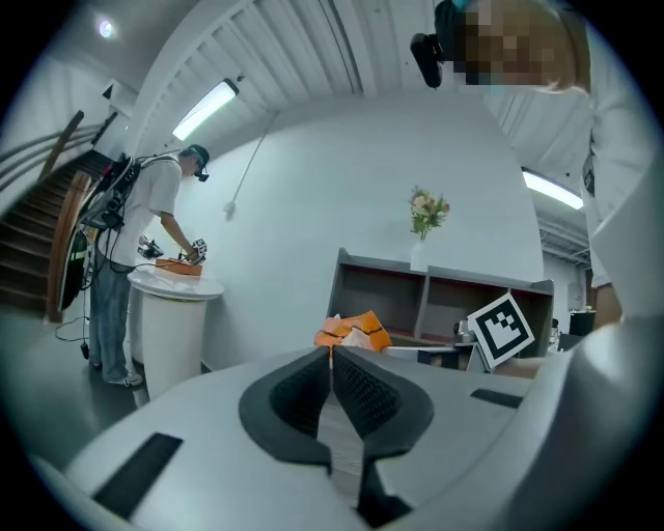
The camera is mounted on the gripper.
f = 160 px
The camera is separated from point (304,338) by 71.9 cm.
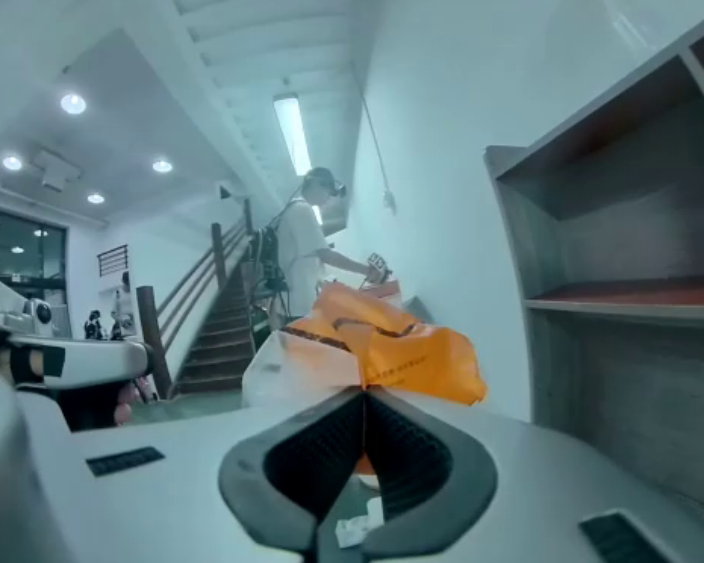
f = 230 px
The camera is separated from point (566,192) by 28.5 cm.
